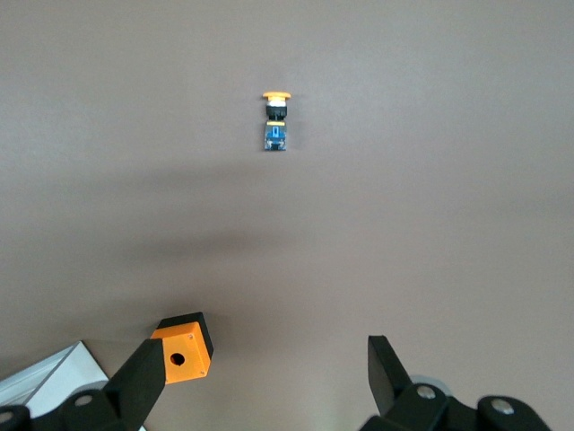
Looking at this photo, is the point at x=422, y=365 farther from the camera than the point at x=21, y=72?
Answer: Yes.
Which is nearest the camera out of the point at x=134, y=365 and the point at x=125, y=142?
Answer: The point at x=134, y=365.
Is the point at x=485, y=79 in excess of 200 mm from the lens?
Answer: Yes.
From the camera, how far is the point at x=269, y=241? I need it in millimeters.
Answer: Approximately 539 mm.
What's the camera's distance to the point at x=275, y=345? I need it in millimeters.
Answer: Approximately 583 mm.
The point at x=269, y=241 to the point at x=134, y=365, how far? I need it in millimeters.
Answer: Approximately 416 mm.
